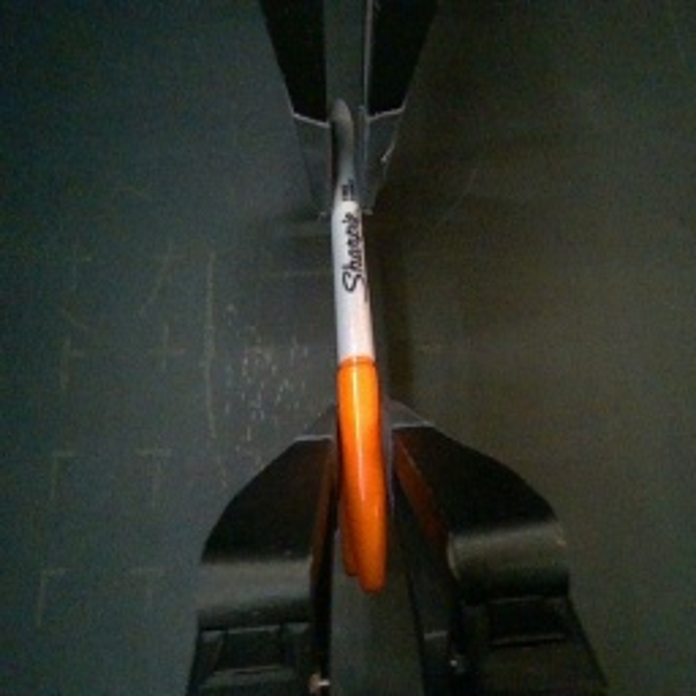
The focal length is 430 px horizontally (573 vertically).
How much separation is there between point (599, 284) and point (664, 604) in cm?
11.8

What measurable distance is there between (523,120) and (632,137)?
0.062 meters

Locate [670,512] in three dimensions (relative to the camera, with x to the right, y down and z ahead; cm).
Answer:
(15.3, 5.7, 19.9)

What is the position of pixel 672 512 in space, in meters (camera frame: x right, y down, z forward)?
(0.154, 0.057, 0.199)

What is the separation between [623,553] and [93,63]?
348mm

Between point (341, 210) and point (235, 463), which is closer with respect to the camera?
point (341, 210)

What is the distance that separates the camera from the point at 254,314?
21.9 cm

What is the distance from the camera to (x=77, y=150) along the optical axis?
23.9cm

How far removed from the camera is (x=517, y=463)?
204mm

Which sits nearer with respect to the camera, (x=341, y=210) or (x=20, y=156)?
(x=341, y=210)

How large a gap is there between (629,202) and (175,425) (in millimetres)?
256

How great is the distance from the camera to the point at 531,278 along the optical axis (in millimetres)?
222

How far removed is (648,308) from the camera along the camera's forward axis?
219 mm

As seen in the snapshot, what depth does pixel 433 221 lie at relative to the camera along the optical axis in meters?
0.229

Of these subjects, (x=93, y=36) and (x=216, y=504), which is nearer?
(x=216, y=504)

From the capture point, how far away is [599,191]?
0.762 ft

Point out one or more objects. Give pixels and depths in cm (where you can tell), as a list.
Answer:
- barrel (352, 286)
- cap (357, 477): 12.0 cm

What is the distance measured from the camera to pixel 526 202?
231 millimetres
